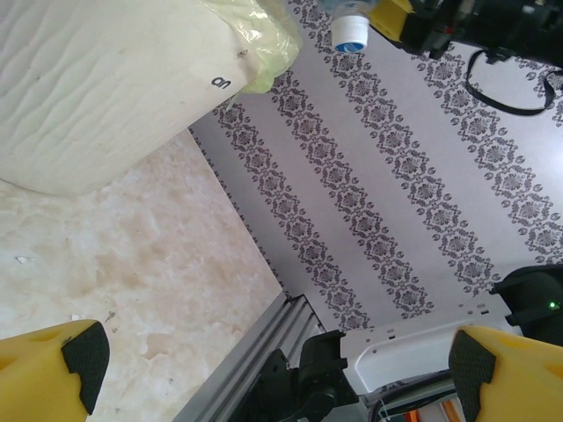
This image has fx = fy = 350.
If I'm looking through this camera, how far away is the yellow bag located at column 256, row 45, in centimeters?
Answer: 27.4 centimetres
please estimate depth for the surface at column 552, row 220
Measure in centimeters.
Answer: 61.4 centimetres
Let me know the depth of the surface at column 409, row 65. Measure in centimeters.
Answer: 64.7 centimetres
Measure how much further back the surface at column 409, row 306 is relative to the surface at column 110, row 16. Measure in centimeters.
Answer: 47.9 centimetres
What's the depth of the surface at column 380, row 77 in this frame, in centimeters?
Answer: 66.7 centimetres
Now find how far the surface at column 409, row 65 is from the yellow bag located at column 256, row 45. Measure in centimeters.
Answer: 48.2 centimetres
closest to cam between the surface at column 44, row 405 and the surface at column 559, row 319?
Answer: the surface at column 44, row 405
